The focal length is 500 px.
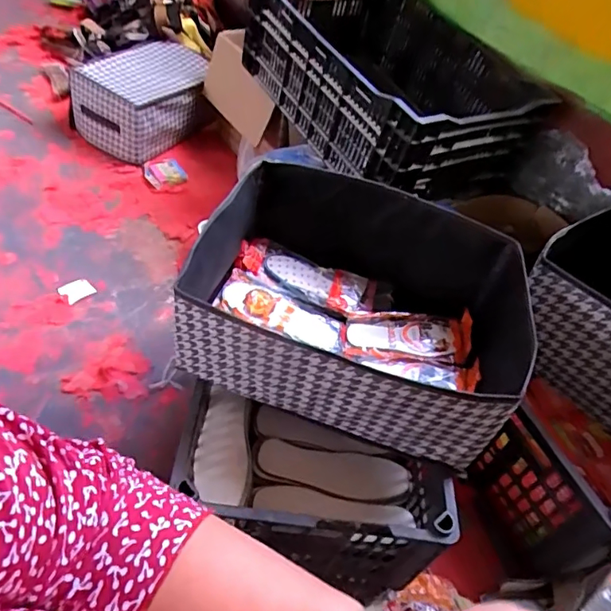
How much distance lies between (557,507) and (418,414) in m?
0.372

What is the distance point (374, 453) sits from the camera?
76.5 centimetres

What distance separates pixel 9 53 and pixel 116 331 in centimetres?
176.5

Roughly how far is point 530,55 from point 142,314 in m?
0.988

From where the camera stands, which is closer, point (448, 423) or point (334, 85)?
point (448, 423)

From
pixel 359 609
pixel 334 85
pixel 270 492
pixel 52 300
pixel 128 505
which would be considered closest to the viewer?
pixel 359 609

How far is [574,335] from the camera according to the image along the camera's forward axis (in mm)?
706

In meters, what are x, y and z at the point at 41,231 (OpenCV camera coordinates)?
(-0.678, -0.191, 1.292)

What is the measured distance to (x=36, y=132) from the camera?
1.614 meters

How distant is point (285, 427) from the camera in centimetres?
76.7

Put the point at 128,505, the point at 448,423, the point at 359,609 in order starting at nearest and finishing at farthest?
1. the point at 359,609
2. the point at 128,505
3. the point at 448,423

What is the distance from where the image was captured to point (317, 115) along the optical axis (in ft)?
3.412

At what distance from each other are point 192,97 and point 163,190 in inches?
11.73

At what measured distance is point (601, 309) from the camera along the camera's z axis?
669 millimetres

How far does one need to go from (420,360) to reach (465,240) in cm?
19.1

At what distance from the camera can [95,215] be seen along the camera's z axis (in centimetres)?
134.0

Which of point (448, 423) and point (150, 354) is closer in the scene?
point (448, 423)

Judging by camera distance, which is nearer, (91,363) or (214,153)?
(91,363)

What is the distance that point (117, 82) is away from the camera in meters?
1.468

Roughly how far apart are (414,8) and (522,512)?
1.140 metres

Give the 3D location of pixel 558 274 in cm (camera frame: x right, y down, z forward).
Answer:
(35.0, -4.2, 69.6)

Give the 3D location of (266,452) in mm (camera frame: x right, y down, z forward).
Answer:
(-58, 216, 740)

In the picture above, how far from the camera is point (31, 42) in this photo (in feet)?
7.266
